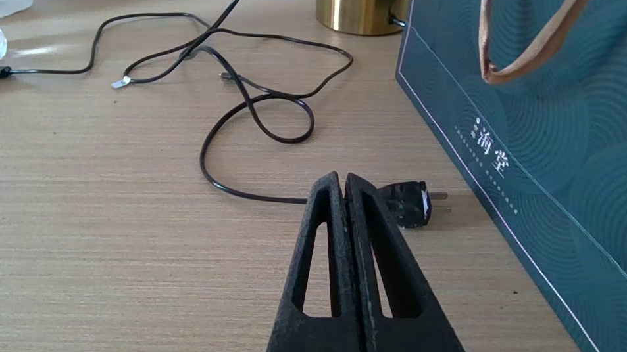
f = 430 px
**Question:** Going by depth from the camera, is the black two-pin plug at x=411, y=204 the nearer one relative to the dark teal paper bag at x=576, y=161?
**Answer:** nope

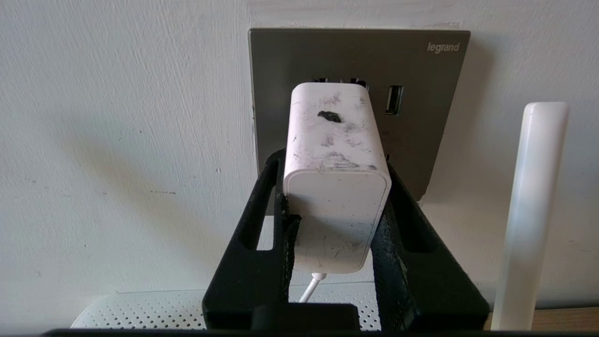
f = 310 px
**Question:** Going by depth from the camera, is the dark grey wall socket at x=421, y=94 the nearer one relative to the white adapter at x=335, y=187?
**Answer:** nope

